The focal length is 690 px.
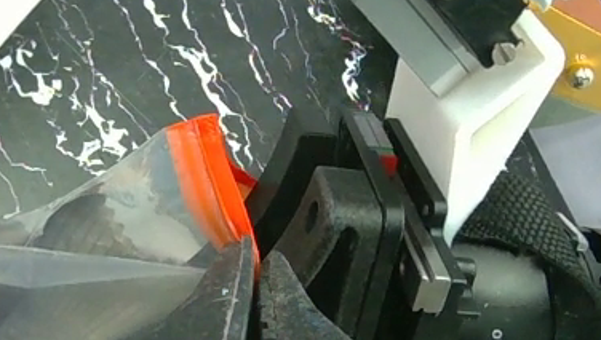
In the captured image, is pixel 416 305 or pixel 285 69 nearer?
pixel 416 305

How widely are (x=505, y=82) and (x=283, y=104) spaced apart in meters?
0.419

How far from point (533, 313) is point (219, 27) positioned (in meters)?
0.423

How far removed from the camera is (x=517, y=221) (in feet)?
0.596

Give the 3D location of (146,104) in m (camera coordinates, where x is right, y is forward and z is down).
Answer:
(-0.109, 0.481, -0.046)

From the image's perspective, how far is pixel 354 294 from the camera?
159 mm

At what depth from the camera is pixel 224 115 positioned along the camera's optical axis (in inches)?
20.59

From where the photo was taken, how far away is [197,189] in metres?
0.156

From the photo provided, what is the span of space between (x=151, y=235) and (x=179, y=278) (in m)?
0.017

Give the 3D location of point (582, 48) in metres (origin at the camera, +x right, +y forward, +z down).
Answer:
(0.230, 0.576, -0.099)

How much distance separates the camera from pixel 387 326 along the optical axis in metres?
0.165

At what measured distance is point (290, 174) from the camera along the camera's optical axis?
18.7 cm

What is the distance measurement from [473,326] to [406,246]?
35 millimetres

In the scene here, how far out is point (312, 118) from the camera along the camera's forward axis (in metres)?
0.192

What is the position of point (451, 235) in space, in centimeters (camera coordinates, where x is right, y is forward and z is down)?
(3.5, 16.1, 1.5)

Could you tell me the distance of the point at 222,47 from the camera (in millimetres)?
547

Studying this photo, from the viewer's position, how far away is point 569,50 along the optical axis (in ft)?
1.897

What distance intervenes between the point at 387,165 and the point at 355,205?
0.025 metres

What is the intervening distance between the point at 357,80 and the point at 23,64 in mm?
306
